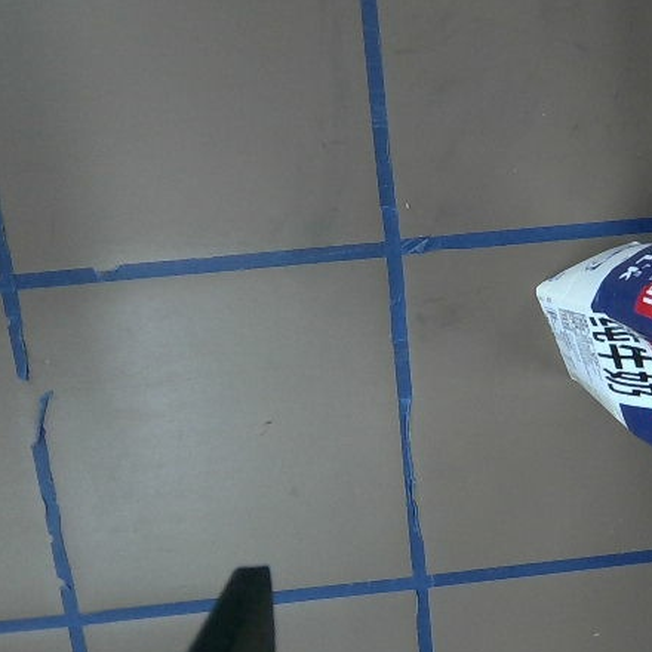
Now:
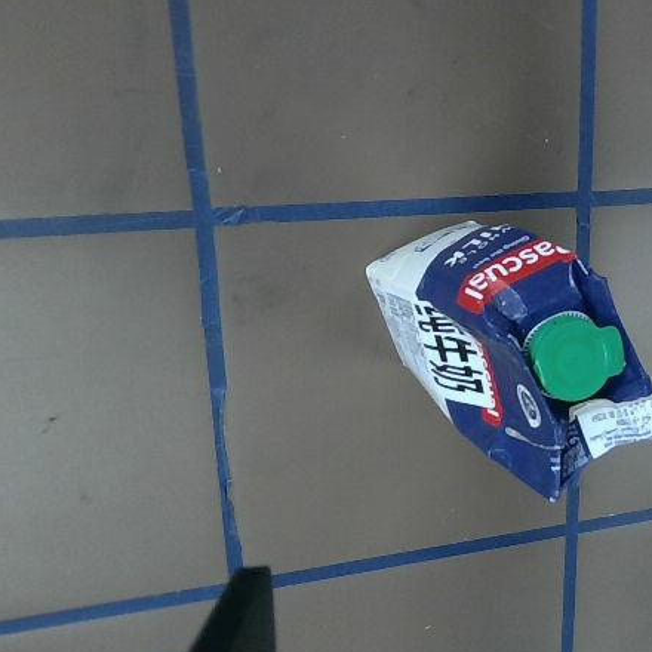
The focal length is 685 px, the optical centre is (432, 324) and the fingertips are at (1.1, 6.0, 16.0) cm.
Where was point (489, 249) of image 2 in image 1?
out of view
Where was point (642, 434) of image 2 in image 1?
out of view
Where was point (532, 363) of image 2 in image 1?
out of view
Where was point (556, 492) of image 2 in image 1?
out of view
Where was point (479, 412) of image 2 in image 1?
out of view
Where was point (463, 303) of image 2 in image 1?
[640, 311]
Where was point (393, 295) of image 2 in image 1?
[566, 310]
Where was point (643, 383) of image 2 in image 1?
out of view
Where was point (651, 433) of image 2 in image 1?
out of view
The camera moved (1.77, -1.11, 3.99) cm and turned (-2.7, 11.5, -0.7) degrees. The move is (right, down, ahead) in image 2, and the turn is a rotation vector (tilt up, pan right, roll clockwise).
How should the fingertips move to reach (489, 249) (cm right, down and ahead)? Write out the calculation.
Match in image 1: out of view, so can't triangulate
Estimated depth ~ 28.3 cm
Right of the camera = (x - centre x) * depth / focal length = (489 - 432) * 28.3 / 685 = 2.4 cm
Down from the camera = (y - centre y) * depth / focal length = (249 - 324) * 28.3 / 685 = -3.1 cm
From the fingertips = (right, down, depth) - fingertips = (2.4, -3.1, 28.3) - (1.1, 6.0, 16.0) = (1.3, -9.1, 12.3) cm
Would the fingertips close on that exact spot? no
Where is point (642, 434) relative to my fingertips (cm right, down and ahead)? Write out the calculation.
Match in image 1: out of view, so can't triangulate
Estimated depth ~ 25.4 cm
Right of the camera = (x - centre x) * depth / focal length = (642 - 432) * 25.4 / 685 = 7.8 cm
Down from the camera = (y - centre y) * depth / focal length = (434 - 324) * 25.4 / 685 = 4.1 cm
From the fingertips = (right, down, depth) - fingertips = (7.8, 4.1, 25.4) - (1.1, 6.0, 16.0) = (6.7, -1.9, 9.4) cm
Would the fingertips close on that exact spot? no
